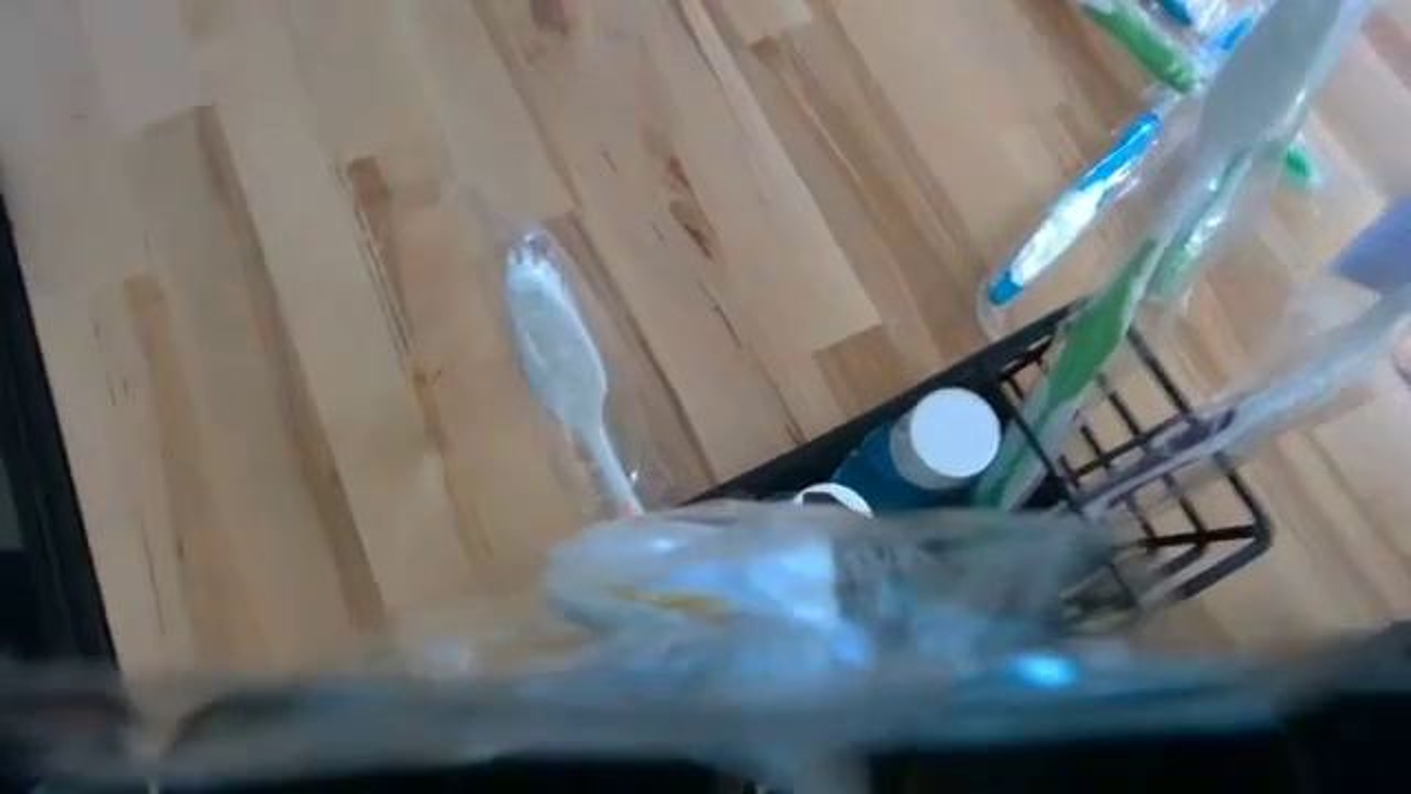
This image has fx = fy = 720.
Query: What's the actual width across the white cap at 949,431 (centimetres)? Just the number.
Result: 2.6
